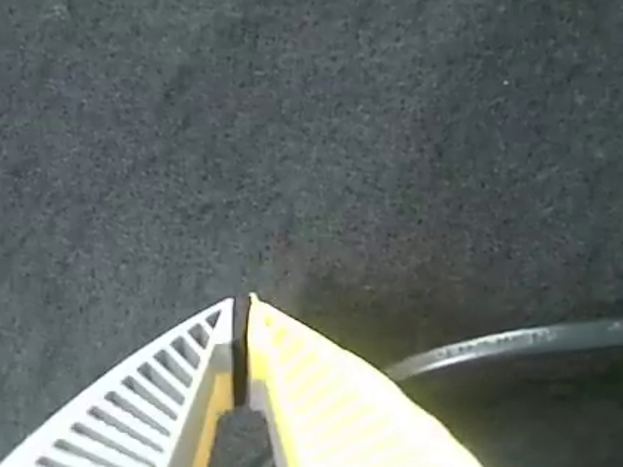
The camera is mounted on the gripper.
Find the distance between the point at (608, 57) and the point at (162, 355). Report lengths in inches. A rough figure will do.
About 4 in, straight-line.
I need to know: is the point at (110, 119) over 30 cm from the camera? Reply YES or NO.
NO
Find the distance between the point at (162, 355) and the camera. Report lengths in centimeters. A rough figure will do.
Its depth is about 11 cm.
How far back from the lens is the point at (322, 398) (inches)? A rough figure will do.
Close to 4 in.
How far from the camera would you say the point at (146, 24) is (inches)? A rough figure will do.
Its depth is about 6 in.
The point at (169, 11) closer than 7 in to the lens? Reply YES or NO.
YES
